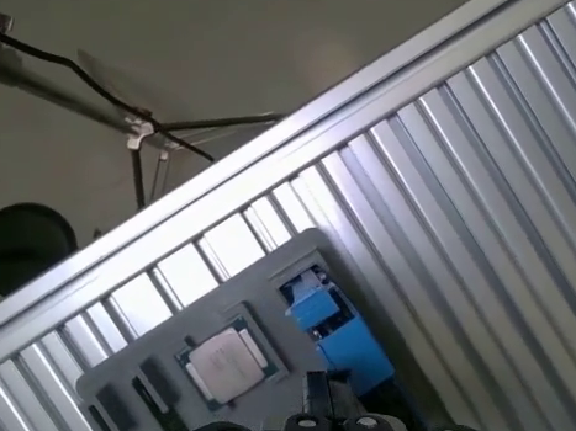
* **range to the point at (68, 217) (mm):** 1178
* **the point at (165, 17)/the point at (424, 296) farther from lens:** point at (165, 17)
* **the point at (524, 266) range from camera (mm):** 341
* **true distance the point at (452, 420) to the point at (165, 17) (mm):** 1121
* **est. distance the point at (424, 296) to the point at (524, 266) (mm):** 73
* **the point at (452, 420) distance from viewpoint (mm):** 338
